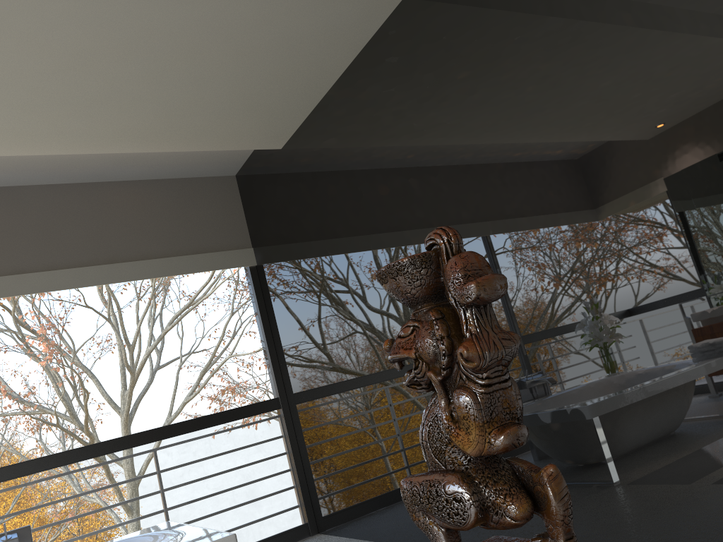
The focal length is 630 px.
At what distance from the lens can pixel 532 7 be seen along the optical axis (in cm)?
248

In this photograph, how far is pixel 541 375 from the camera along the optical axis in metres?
2.68

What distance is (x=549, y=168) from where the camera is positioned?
2511mm

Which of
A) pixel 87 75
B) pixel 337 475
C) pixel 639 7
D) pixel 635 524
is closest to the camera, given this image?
pixel 639 7

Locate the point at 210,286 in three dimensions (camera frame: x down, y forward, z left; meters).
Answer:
(0.67, 18.93, 4.58)

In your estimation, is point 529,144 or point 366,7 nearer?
point 529,144

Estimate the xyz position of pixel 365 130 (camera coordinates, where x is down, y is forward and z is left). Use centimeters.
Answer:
(-77, 361, -2)

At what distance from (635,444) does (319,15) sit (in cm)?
241

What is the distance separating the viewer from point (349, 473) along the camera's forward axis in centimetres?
428

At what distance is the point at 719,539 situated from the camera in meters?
2.09

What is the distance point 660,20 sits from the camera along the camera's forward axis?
2052mm

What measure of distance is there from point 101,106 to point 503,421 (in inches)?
134

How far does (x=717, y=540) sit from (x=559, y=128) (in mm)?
1559

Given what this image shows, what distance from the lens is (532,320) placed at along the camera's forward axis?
8.81 feet

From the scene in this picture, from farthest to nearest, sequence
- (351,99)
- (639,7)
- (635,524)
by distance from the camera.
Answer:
(351,99) → (635,524) → (639,7)

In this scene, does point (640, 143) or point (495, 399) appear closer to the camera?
point (495, 399)

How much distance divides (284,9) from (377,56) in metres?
0.62

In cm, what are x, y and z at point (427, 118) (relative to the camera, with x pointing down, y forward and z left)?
(-73, 312, -33)

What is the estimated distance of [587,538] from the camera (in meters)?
2.58

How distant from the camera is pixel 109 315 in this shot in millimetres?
16423

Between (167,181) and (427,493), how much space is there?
489 centimetres

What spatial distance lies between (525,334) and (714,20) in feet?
4.53
